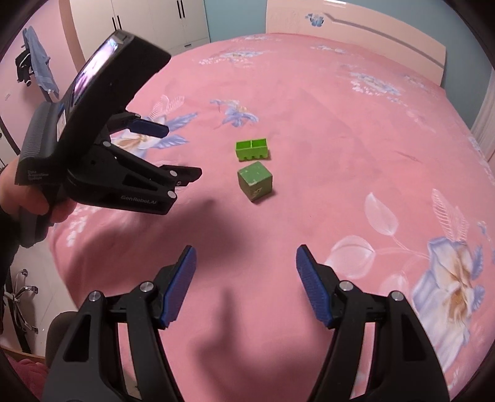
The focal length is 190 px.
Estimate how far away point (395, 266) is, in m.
0.148
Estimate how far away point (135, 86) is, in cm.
7.5
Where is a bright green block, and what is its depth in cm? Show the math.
Pixel: (250, 150)
Edges: (235, 151), (267, 148)
Apparent size = √((267 - 235)² + (151 - 148)²) = 32 px
Physical size ≈ 4.3 cm
Depth = focal length × physical size / apparent size = 190 × 4.3 / 32 = 25.5 cm
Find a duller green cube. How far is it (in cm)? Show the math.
Pixel: (255, 177)
Edges: (248, 165), (263, 195)
Apparent size = √((263 - 248)² + (195 - 165)²) = 34 px
Physical size ≈ 3.9 cm
Depth = focal length × physical size / apparent size = 190 × 3.9 / 34 = 21.8 cm
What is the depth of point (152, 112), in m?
0.378
